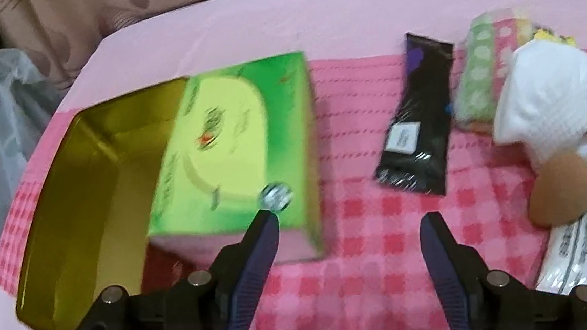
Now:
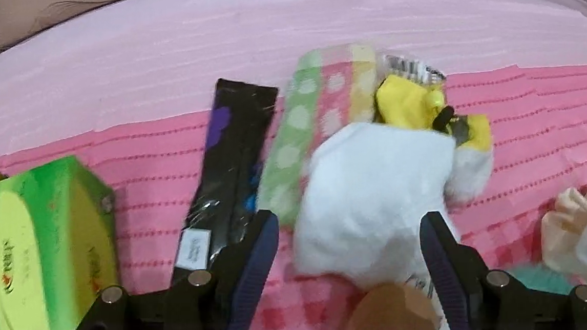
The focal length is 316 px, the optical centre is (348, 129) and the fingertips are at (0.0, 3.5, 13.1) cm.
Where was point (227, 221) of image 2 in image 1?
[431, 118]
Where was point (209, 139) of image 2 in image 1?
[408, 67]
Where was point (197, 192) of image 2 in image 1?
[403, 100]
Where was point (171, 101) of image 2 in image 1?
[361, 48]
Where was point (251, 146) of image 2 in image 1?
[441, 76]
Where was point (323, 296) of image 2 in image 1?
[505, 180]
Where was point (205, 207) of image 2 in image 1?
[413, 107]
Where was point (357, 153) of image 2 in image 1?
[541, 53]
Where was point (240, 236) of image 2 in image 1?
[443, 129]
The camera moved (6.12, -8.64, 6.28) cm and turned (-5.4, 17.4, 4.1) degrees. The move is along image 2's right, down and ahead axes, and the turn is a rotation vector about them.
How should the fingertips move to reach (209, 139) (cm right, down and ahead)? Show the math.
Same point in image 1: (408, 67)
Lens distortion: small
With the camera's turn undone = (408, 67) rotated by (5.4, -17.4, -4.1) degrees = (306, 35)
Disparity in y = 35 - 139 = -104 px
Pixels from centre = 35 - 129 = -94 px
Depth = (focal length × move down - pixels from centre × move ahead) / disparity = (316 × (-8.64) - (-94) × 6.28) / (-104) = (-2730.24 - (-590.32)) / (-104) = -2139.92 / (-104) = 20.6 cm
Right of the camera ≈ -9.8 cm
Down from the camera ≈ 0.7 cm
From the fingertips = (right, down, depth) - fingertips = (-9.8, 0.7, 20.6) - (0.0, 3.5, 13.1) = (-9.8, -2.8, 7.5) cm
Between the fingers? no
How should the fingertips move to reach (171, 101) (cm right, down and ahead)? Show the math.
Same point in image 1: (361, 48)
Lens distortion: significant, but it mostly cancels in the depth
With the camera's turn undone = (361, 48) rotated by (5.4, -17.4, -4.1) degrees = (254, 14)
Disparity in y = 14 - 101 = -87 px
Pixels from centre = 14 - 129 = -115 px
Depth = (focal length × move down - pixels from centre × move ahead) / disparity = (316 × (-8.64) - (-115) × 6.28) / (-87) = (-2730.24 - (-722.2)) / (-87) = -2008.04 / (-87) = 23.1 cm
Right of the camera ≈ -14.7 cm
Down from the camera ≈ -2.3 cm
From the fingertips = (right, down, depth) - fingertips = (-14.7, -2.3, 23.1) - (0.0, 3.5, 13.1) = (-14.7, -5.8, 10.0) cm
Between the fingers? no
